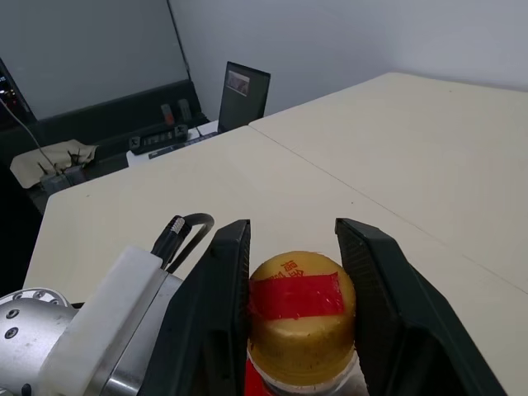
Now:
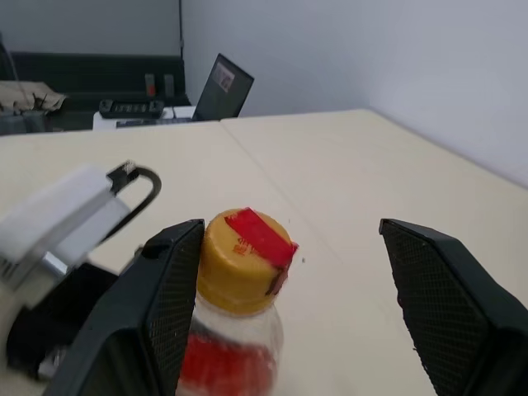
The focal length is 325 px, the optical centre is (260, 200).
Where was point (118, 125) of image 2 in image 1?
[151, 157]
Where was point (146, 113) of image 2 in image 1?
[173, 139]
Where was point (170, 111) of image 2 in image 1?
[194, 132]
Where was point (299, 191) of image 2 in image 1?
[352, 173]
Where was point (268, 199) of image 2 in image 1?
[323, 188]
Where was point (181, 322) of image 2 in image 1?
on the gripper
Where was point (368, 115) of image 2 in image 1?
[398, 77]
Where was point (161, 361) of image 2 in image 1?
on the gripper
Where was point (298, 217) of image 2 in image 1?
[361, 199]
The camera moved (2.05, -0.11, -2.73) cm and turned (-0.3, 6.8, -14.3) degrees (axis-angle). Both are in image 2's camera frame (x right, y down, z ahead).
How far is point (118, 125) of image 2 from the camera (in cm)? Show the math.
Match in image 1: (151, 157)
Lens distortion: small
With the camera's turn undone = (151, 157) rotated by (0.3, -6.8, 14.3) degrees = (122, 121)
Shift in x = 122 - 118 = 4 px, too small to triangulate
Depth ≈ 96.2 cm
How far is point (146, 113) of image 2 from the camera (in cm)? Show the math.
Match in image 1: (173, 139)
Lens distortion: small
With the camera's turn undone = (173, 139) rotated by (0.3, -6.8, 14.3) degrees = (149, 110)
Shift in x = 149 - 146 = 3 px, too small to triangulate
Depth ≈ 102.2 cm
